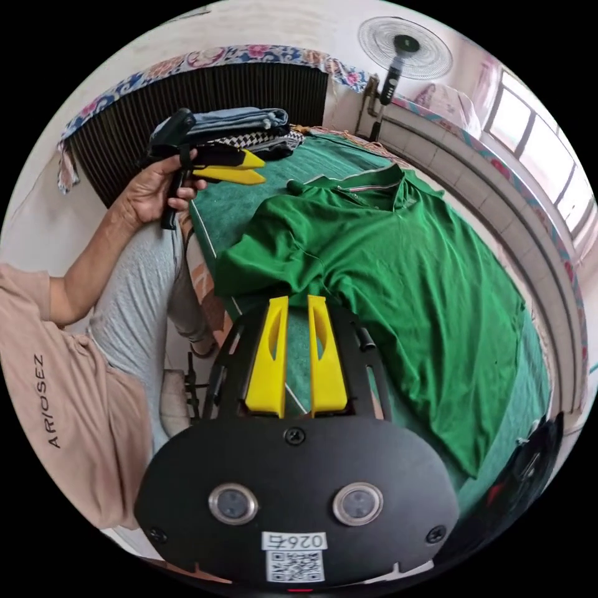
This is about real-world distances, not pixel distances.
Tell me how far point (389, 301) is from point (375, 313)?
69 millimetres

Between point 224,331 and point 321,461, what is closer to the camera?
point 321,461

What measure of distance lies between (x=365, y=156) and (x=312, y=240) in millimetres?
757

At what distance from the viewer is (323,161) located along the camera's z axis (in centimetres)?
63.0

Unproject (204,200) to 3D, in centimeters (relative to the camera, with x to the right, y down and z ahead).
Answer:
(-29.7, -32.3, 44.7)

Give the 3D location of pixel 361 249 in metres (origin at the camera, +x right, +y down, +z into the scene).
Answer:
(0.145, -0.128, 0.382)

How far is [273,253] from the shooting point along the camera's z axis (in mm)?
349

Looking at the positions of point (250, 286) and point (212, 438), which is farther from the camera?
point (250, 286)

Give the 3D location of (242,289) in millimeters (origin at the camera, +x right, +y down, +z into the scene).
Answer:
(-104, -27, 309)

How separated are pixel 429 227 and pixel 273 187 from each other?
539 mm

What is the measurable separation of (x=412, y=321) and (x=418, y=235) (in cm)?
27.8

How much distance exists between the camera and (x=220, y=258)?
284 millimetres

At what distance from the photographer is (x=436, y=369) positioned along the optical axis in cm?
28.3

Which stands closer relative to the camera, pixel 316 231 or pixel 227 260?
pixel 227 260

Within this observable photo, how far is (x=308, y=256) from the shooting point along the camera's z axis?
34.4 centimetres

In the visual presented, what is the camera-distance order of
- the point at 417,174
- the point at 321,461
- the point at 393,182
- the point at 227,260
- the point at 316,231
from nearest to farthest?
the point at 321,461 → the point at 227,260 → the point at 316,231 → the point at 393,182 → the point at 417,174

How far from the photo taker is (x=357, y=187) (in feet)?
1.65

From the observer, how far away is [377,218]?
0.42 m

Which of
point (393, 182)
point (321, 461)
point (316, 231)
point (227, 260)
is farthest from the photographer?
point (393, 182)

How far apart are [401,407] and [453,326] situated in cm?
24.0

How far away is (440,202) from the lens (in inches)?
20.48

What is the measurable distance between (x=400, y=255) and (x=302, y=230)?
9.99 inches

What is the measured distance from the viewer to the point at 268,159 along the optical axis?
0.59m
